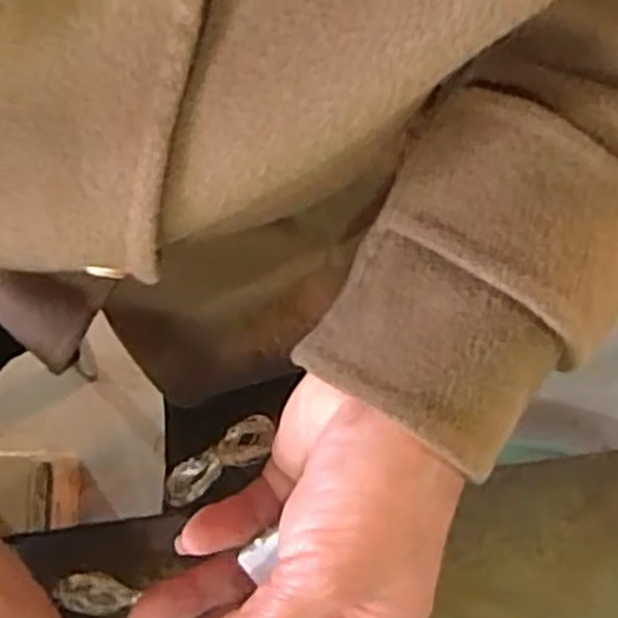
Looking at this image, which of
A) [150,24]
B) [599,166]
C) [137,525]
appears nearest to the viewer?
[150,24]

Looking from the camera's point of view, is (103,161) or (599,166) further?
(599,166)

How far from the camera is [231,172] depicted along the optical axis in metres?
0.218

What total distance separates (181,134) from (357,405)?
0.314ft

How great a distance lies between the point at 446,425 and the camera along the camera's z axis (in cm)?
23.8

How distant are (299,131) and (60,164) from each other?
0.226 feet

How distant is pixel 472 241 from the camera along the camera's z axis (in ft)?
0.823

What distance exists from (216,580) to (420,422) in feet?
0.321

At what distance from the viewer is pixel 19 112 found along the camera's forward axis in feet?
0.736

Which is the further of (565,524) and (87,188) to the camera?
(565,524)

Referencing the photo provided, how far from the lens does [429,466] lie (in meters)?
0.247

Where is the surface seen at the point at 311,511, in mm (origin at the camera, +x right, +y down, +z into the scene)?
(0, 61, 248)

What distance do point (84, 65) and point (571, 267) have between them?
5.88 inches

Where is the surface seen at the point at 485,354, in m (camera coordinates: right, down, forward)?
(0.050, 0.013, 0.242)

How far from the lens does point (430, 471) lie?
248 millimetres

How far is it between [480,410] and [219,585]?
4.35 inches

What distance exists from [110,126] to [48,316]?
0.181 metres

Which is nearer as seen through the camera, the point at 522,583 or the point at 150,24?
the point at 150,24

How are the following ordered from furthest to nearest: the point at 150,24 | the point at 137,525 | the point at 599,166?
1. the point at 137,525
2. the point at 599,166
3. the point at 150,24

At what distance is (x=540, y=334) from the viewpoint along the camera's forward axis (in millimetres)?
249

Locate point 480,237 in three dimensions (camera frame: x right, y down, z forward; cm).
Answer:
(5.0, -2.1, 25.0)

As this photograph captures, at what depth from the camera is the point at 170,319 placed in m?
0.407

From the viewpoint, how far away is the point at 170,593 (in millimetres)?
269
